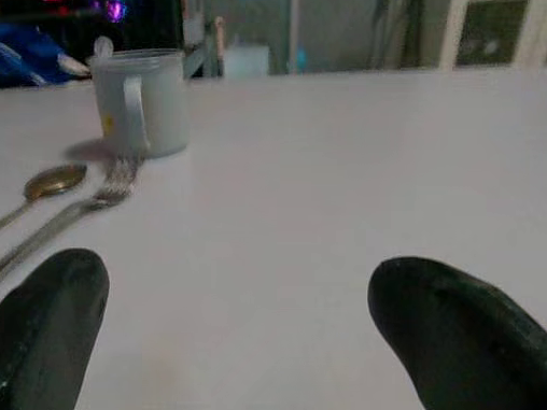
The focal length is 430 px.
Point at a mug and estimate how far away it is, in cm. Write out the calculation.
Pixel: (140, 84)
Endpoints: (98, 108), (186, 100)
Size in pixels = √((186 − 98)² + (108 − 100)²) = 88 px
Physical size ≈ 7.4 cm
Distance = focal length × physical size / size in pixels = 430 × 7.4 / 88 = 36.2 cm
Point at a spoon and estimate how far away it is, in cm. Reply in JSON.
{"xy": [56, 181], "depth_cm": 31.8}
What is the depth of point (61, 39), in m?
0.930
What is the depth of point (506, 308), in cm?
7.0
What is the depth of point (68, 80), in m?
0.863
